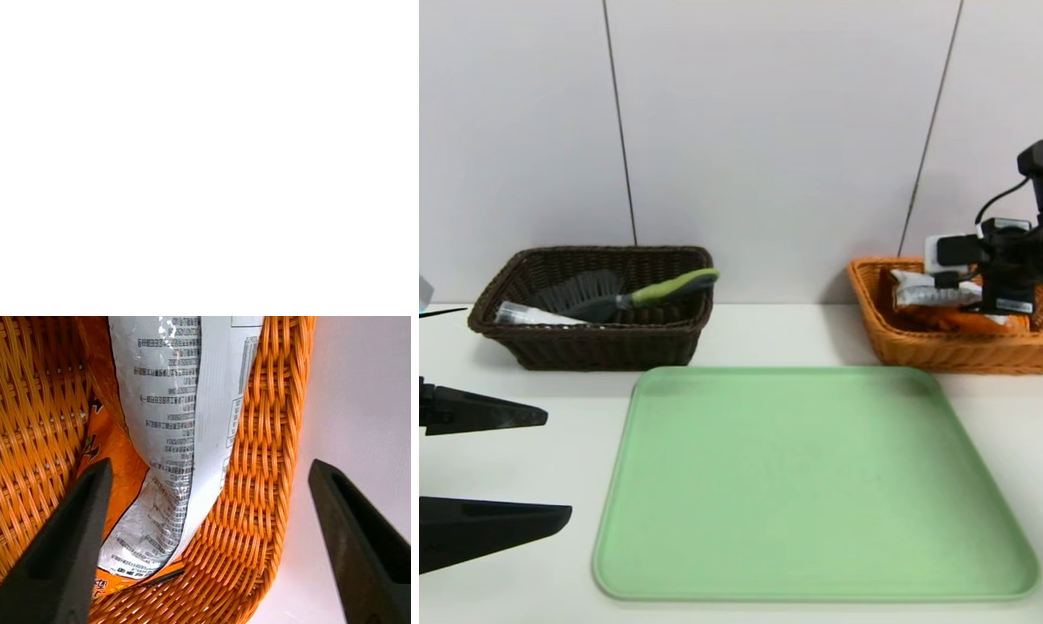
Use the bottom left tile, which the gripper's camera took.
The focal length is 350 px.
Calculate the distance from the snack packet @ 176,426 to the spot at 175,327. roughly 3 cm
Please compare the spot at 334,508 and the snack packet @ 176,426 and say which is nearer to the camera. the spot at 334,508
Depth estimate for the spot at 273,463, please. roughly 21 cm
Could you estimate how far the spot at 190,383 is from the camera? roughly 12 cm
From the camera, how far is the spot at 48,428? roughly 17 cm
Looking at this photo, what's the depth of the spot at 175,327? roughly 11 cm
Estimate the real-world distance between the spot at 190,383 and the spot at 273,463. roughly 10 cm
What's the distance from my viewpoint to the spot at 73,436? roughly 18 cm
